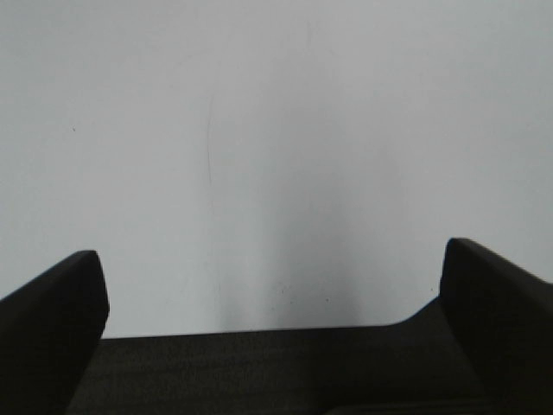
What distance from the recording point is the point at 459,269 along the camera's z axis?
4.44 inches

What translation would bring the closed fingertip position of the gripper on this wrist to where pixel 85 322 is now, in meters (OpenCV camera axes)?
(-0.048, 0.002, -0.012)

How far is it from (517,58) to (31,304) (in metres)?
0.41

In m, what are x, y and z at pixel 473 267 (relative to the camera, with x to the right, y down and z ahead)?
(0.049, 0.019, 0.106)

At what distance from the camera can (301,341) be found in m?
0.29

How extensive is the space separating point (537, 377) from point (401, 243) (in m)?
0.24

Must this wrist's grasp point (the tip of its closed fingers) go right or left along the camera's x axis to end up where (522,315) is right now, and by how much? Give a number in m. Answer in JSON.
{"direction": "right", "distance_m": 0.051}

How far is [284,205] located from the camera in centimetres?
33.1

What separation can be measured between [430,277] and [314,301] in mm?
86

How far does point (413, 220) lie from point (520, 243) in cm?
7.8

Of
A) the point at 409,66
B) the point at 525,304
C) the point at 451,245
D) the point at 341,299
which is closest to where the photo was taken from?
the point at 525,304

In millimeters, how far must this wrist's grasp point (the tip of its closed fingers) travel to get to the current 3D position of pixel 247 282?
194

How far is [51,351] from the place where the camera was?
0.09 metres

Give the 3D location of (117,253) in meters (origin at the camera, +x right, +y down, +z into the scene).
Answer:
(-0.118, 0.048, 0.319)

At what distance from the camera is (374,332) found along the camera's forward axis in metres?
0.29

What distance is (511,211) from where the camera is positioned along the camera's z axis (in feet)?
1.07

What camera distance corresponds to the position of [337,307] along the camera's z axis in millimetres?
304

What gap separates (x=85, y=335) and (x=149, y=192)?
0.23m

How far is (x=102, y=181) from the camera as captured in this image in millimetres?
339

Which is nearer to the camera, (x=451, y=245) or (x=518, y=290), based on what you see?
(x=518, y=290)

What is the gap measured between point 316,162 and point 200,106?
0.11 meters

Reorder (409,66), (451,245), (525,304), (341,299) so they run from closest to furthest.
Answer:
(525,304) → (451,245) → (341,299) → (409,66)

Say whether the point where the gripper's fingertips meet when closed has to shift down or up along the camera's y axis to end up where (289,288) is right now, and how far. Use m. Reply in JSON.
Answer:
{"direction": "down", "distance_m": 0.040}

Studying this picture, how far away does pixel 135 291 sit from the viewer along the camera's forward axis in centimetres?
30.9

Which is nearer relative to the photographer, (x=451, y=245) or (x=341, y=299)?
(x=451, y=245)

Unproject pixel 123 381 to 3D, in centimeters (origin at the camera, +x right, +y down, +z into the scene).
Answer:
(-10.1, 12.9, 28.7)

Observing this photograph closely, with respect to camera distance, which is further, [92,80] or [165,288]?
[92,80]
